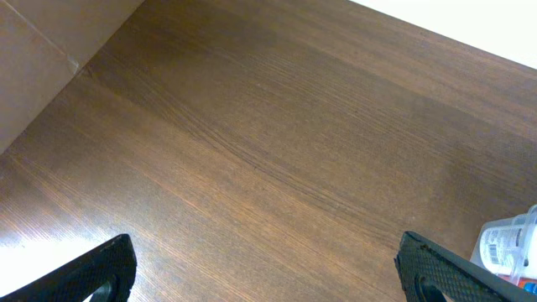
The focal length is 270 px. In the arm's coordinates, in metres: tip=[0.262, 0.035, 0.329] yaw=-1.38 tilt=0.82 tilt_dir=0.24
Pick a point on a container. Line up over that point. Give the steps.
Container: at (504, 254)
Spot straight below the gripper: (279, 252)
Offset right in the picture ≈ 0.290 m
Offset up in the picture ≈ 0.000 m
Picture right, in the arm's axes = (cos(yaw), sin(yaw)) = (cos(-1.38), sin(-1.38)) = (0.190, -0.982)
Picture up, in the arm's axes = (-sin(yaw), cos(yaw)) = (0.982, 0.190)
Move = offset right × picture right + offset up × picture up = 0.290 × (0.190, -0.982) + 0.000 × (0.982, 0.190) = (0.055, -0.285) m
Goal = tip + move = (0.262, 0.035) + (0.055, -0.285) = (0.317, -0.250) m
Distance to move = √(0.055² + (-0.285)²) = 0.290 m
Lined up before the move (within 0.02 m)? 0.290 ≥ 0.02, so no
